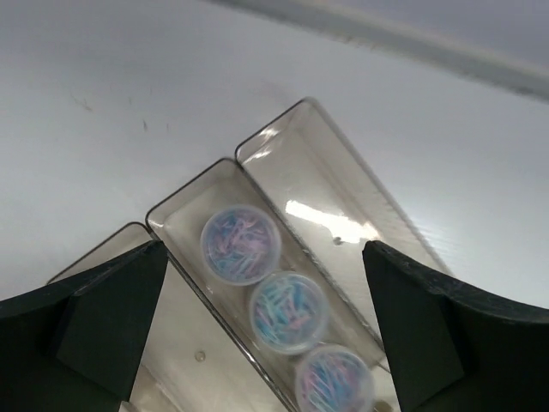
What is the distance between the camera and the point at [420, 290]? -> Close to 9.3 cm.
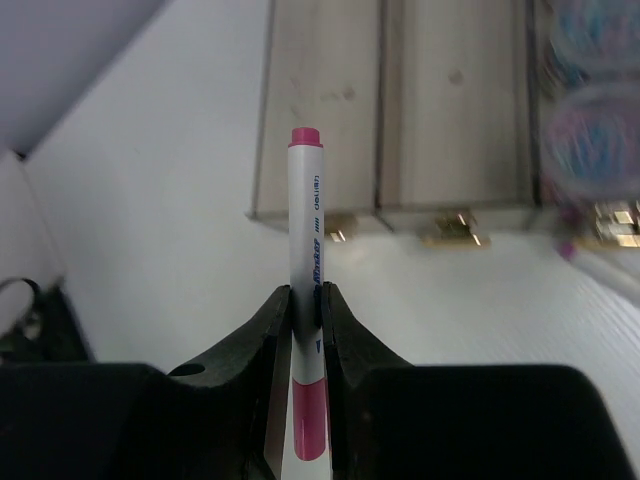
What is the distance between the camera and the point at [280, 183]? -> Close to 31.0 cm.
